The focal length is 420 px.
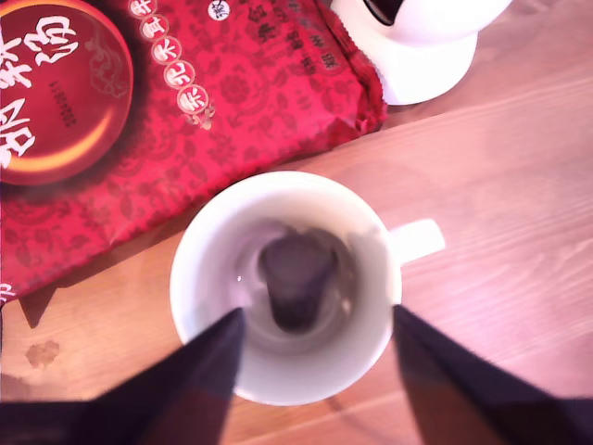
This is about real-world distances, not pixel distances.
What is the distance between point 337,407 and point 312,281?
6.7cm

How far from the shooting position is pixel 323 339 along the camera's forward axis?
179 millimetres

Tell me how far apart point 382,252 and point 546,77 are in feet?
0.593

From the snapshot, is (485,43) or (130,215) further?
(485,43)

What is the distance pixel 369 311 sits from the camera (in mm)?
158

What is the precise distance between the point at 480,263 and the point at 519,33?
0.144 meters

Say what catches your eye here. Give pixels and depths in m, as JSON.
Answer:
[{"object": "red packet", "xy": [184, 103], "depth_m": 0.192}]

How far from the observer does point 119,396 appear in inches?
3.09

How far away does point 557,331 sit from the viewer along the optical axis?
8.65 inches

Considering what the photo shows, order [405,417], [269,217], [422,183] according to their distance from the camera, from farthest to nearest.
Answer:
[422,183], [405,417], [269,217]

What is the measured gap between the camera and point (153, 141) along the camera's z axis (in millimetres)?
190

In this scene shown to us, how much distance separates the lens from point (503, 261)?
22.7 centimetres

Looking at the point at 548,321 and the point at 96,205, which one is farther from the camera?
the point at 548,321

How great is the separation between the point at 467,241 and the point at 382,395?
93mm

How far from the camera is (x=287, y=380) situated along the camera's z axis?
145 mm

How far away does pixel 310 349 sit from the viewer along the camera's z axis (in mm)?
174

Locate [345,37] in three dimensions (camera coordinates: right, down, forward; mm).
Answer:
(22, -92, 204)

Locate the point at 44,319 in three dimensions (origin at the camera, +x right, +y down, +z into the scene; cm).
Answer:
(-13.3, 4.9, 21.9)
